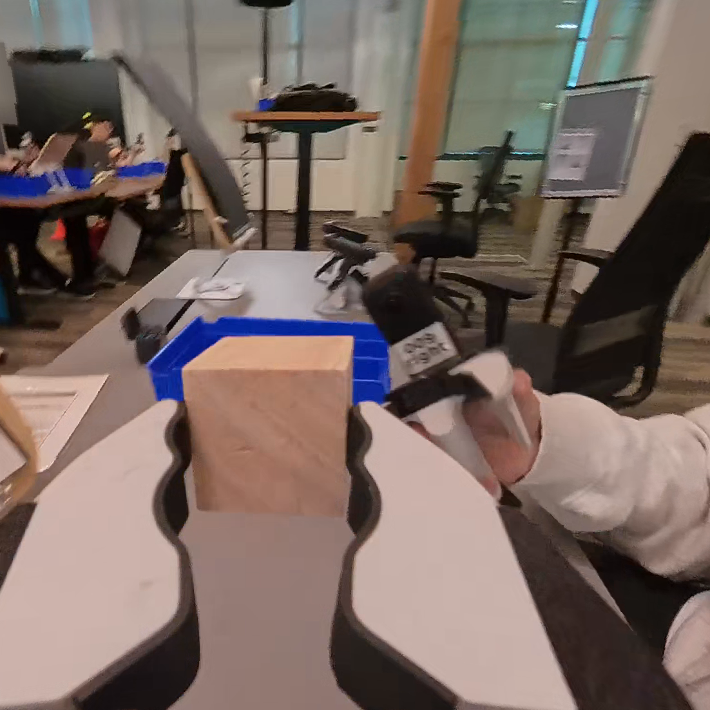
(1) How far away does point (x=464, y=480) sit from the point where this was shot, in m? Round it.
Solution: 0.10
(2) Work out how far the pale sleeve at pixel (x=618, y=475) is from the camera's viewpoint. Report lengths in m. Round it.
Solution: 0.46
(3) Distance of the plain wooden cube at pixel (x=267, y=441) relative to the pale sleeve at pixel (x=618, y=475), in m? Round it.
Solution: 0.42
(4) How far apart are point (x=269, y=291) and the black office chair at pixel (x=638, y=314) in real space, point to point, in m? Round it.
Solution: 0.95
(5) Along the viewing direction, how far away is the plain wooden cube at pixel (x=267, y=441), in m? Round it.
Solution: 0.12
